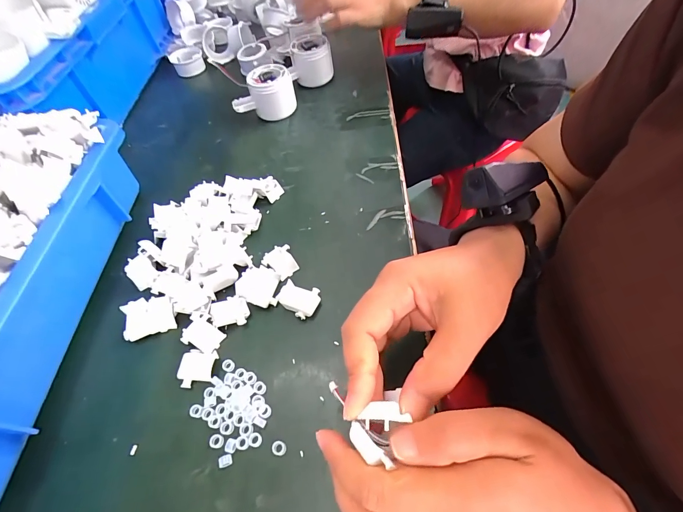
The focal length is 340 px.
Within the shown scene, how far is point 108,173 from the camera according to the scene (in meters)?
0.335

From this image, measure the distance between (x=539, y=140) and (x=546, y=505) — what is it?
1.045 ft

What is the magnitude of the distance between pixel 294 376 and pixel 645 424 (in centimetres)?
24.0

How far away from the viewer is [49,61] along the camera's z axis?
36.5 cm

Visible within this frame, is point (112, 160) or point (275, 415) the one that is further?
point (112, 160)

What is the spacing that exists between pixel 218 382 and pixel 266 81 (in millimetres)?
364

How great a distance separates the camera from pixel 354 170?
0.393m

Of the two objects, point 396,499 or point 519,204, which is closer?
point 396,499

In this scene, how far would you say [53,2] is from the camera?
16.12 inches

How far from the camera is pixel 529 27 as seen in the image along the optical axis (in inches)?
18.57

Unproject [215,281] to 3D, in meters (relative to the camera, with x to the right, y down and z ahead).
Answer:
(-0.117, 0.024, 0.313)

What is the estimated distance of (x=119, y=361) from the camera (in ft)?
0.945

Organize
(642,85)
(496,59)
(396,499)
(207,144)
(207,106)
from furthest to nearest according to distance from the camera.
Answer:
(496,59) > (207,106) > (207,144) > (642,85) > (396,499)

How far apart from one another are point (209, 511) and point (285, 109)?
455 mm

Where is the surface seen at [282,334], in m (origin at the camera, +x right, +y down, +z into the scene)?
(-0.050, 0.067, 0.287)

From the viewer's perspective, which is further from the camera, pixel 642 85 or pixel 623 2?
pixel 623 2

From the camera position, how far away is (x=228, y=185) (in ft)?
1.259

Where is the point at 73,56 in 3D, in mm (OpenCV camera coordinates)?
(-315, -234, 398)

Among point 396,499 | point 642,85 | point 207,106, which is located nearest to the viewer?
point 396,499

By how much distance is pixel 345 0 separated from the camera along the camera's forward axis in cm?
44.8

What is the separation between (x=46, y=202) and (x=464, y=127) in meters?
0.744

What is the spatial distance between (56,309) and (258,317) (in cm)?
18.0

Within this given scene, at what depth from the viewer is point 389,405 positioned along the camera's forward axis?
6.86 inches
